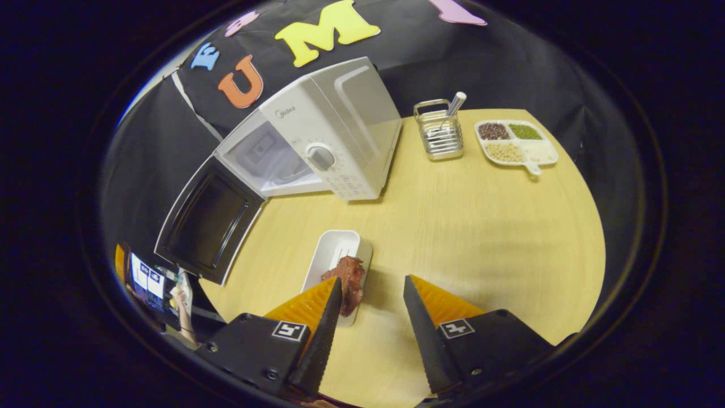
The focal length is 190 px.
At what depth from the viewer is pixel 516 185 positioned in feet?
0.669

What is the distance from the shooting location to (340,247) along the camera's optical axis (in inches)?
10.43

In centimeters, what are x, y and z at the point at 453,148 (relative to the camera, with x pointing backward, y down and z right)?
(-28.1, -12.2, 16.2)

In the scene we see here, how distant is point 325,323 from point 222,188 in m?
0.518

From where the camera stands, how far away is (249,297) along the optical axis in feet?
0.994

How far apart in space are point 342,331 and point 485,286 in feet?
0.637

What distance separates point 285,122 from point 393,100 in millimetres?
461

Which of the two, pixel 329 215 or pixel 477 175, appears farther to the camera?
pixel 329 215

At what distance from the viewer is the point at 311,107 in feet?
0.557

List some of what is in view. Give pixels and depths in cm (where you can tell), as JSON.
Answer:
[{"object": "white microwave oven", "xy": [334, 135], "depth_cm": 20.2}, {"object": "light wood table", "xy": [482, 226], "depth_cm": 20.1}, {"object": "wire utensil holder", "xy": [439, 133]}, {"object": "small white rectangular tray", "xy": [334, 258], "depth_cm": 25.9}]

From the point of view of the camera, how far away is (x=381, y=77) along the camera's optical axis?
44.0 centimetres

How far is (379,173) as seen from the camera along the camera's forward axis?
29.0cm

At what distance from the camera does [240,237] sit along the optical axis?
44.1cm

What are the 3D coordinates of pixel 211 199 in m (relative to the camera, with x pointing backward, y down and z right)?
(-0.372, -0.026, -0.428)

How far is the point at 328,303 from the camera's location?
10.3 cm

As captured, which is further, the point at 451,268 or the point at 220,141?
the point at 220,141

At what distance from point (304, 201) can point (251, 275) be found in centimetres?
25.0

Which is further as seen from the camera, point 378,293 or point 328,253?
point 328,253
